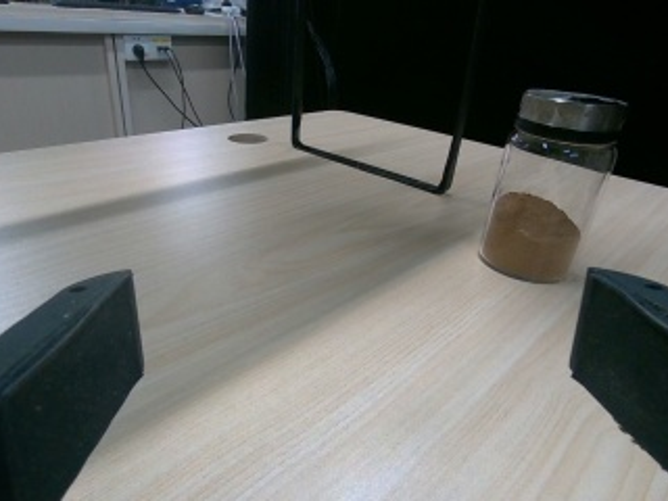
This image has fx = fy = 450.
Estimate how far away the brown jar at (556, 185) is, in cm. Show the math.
Actual size ≈ 5.6 cm
Edge pixels: (500, 167), (595, 198)
Size in the image = √((595 − 500)² + (198 − 167)²) = 100 px
Distance = focal length × actual size ÷ size in the image = 450 × 5.6 ÷ 100 = 25.2 cm
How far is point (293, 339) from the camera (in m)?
0.22
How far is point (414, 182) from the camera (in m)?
0.43
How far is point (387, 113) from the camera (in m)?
1.31
